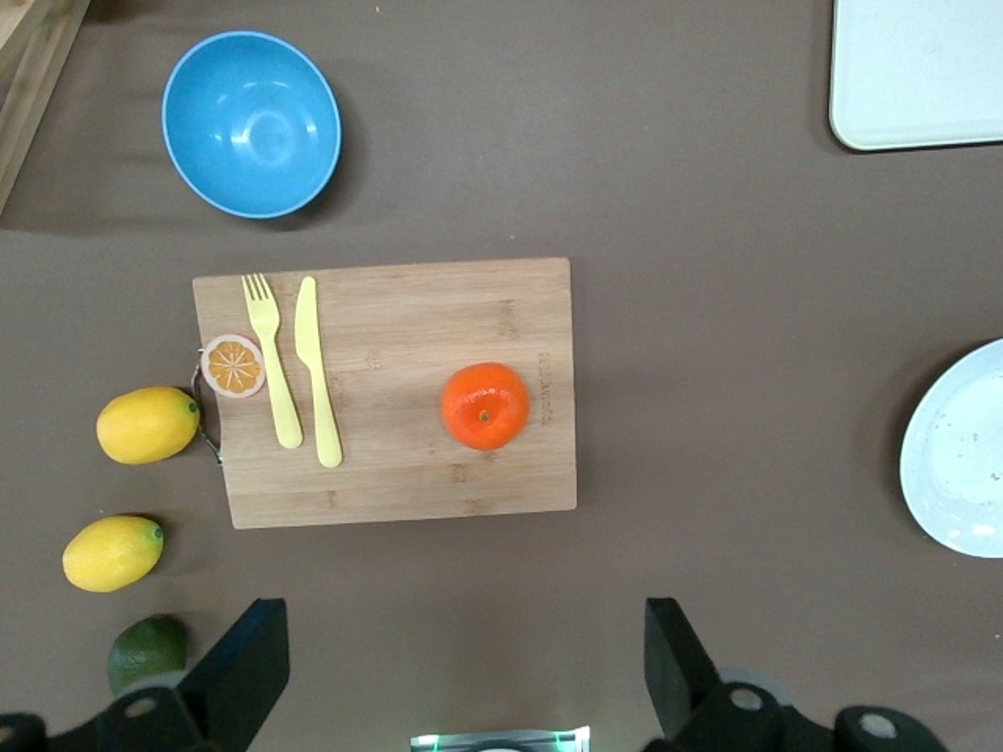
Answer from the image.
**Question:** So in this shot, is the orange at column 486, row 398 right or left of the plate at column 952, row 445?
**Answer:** left

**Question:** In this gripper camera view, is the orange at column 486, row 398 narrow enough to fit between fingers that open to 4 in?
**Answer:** yes

